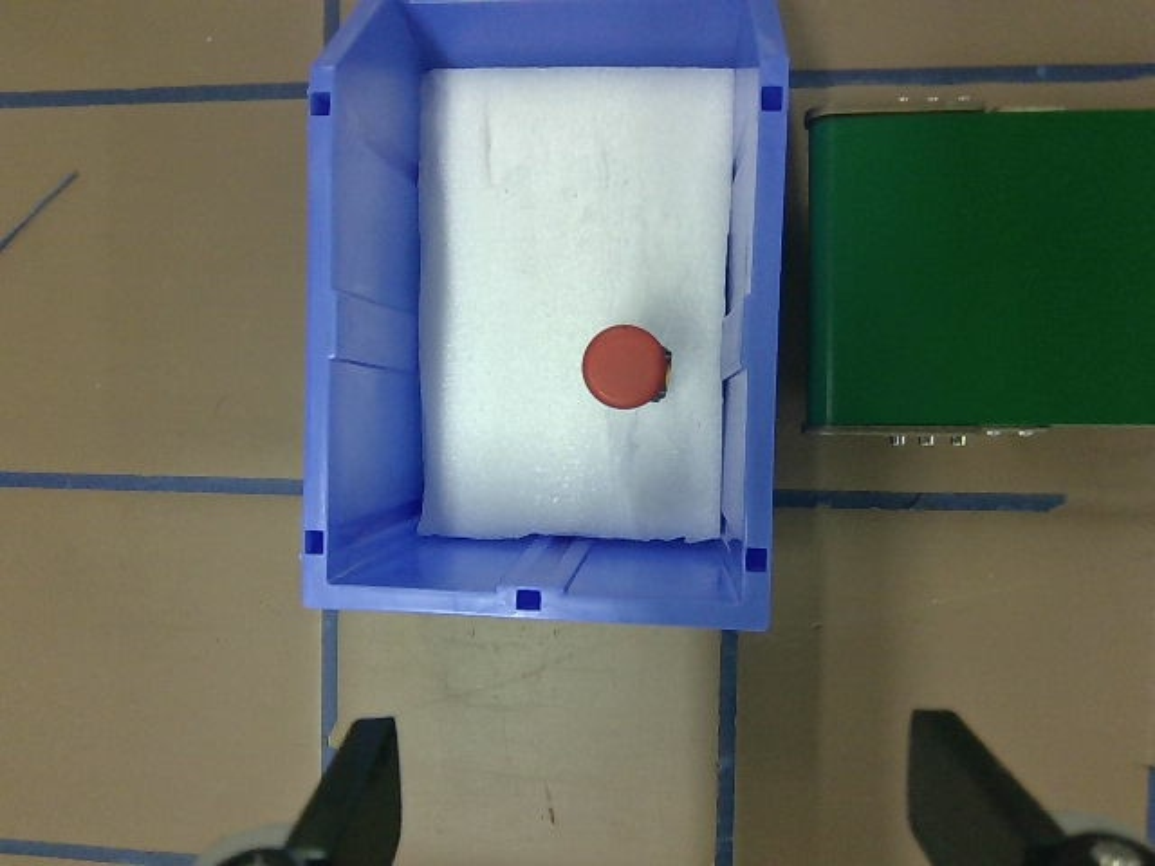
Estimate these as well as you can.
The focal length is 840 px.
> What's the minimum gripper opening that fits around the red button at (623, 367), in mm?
Just about 40 millimeters.
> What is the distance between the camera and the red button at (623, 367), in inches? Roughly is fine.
Its depth is about 15 inches.
